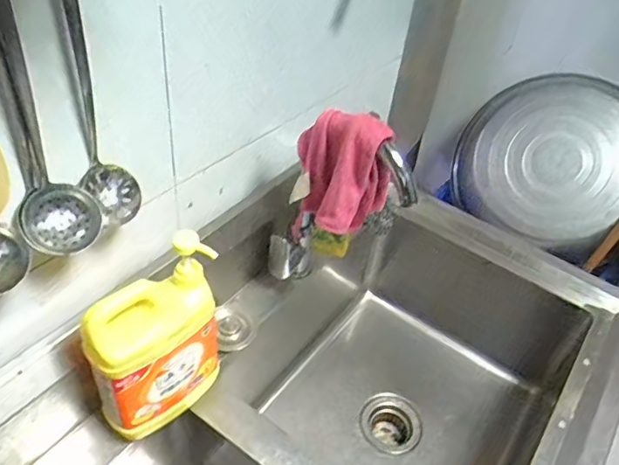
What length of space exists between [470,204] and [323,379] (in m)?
1.055

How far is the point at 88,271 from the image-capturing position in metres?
0.638

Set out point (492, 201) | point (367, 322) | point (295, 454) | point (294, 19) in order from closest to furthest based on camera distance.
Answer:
1. point (295, 454)
2. point (294, 19)
3. point (367, 322)
4. point (492, 201)

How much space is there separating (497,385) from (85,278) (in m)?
0.811

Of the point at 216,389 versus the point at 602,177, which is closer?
the point at 216,389

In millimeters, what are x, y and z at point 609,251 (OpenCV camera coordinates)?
(1153, 72, 2088)

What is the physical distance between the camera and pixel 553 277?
0.952 metres

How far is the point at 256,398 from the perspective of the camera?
4.489ft

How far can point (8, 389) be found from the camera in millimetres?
596

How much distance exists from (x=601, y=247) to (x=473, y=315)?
1219 millimetres

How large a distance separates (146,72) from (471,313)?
81.3 centimetres

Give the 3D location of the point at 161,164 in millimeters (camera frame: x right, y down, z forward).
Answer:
(-181, -83, 668)

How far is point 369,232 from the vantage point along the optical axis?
108.5 centimetres

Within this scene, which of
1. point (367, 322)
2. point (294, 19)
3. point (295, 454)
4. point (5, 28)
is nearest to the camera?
point (5, 28)

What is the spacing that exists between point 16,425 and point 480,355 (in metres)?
0.840

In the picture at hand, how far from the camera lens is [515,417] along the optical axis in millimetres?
1041

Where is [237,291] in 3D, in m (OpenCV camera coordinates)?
(-0.113, 0.093, 0.855)

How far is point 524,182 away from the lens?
1.752 m

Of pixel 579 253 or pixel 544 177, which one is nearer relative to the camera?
pixel 544 177

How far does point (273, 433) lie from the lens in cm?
70.2

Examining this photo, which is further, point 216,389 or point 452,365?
point 452,365

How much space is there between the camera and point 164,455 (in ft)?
2.651

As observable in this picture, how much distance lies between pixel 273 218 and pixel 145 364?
0.322m
